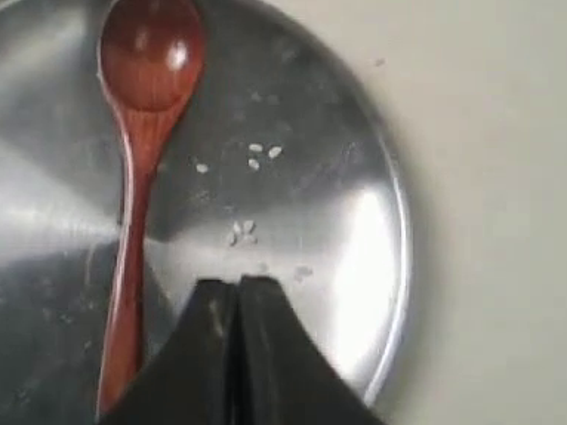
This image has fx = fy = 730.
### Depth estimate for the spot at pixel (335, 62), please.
The camera is separated from the spot at pixel (335, 62) by 29.1 cm.

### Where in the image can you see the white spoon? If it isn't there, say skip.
skip

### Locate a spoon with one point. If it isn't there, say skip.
(150, 94)

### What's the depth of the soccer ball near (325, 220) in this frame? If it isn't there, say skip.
skip

